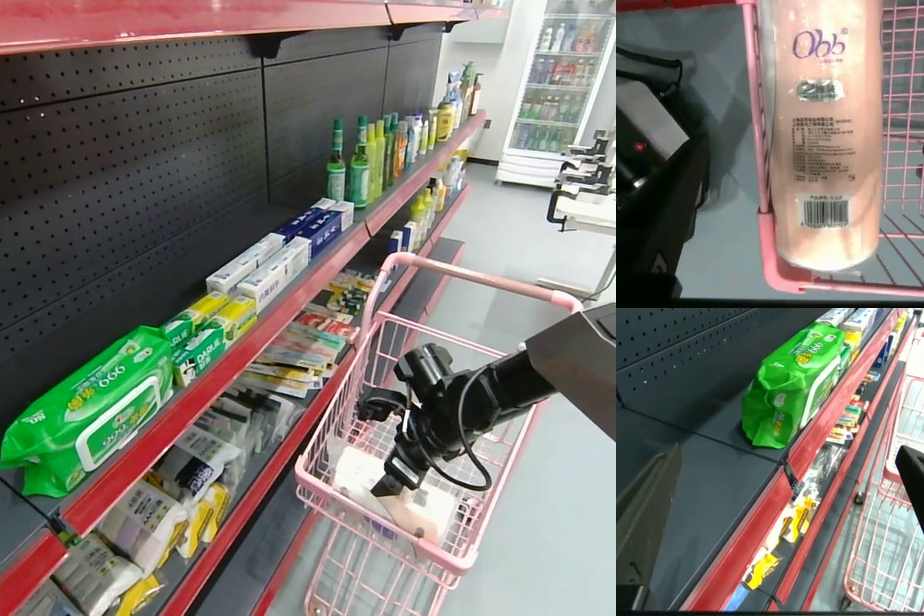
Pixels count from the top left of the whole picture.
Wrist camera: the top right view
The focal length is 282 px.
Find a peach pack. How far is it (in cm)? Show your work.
Pixel: (819, 103)
Opposite edges: (772, 136), (880, 134)
Apparent size = √((880 − 772)² + (136 − 134)²) = 108 px
Physical size ≈ 7.2 cm
Depth = focal length × physical size / apparent size = 282 × 7.2 / 108 = 18.8 cm
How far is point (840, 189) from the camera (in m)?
0.186
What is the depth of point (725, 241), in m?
1.124
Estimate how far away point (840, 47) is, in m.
0.165
